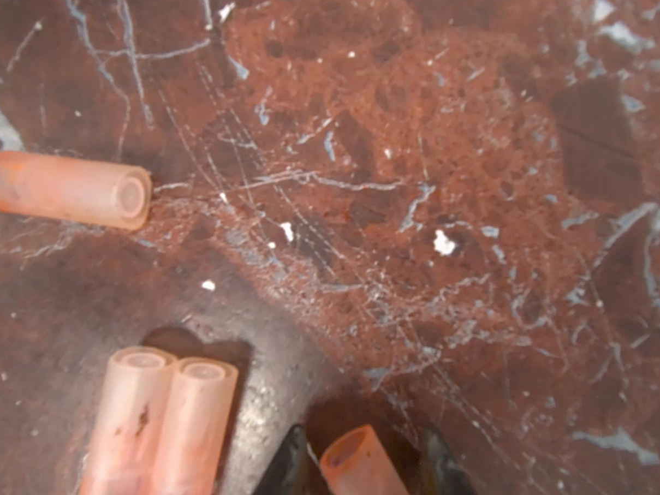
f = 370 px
(1) If you nudge a selection box from the lone cap at (63, 191) to the straddled cap at (372, 491) on this image using arrow keys, do you press left or right?
Solution: right
(2) Sweeping your eyes across the image from right to left, which do you reach first, the straddled cap at (372, 491) or the lone cap at (63, 191)?
Solution: the straddled cap
